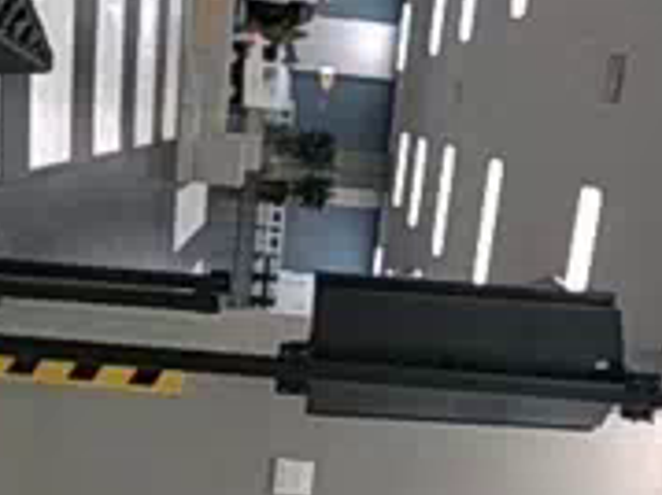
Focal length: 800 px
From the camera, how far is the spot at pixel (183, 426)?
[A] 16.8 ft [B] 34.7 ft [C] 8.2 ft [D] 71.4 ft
C
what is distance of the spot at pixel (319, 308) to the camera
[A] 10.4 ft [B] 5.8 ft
B
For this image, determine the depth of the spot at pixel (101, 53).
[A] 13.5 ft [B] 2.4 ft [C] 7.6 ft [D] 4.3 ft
A
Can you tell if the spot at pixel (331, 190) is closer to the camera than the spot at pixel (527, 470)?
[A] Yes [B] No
B
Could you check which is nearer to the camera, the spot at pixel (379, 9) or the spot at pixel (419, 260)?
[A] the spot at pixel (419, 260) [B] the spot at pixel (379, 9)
A
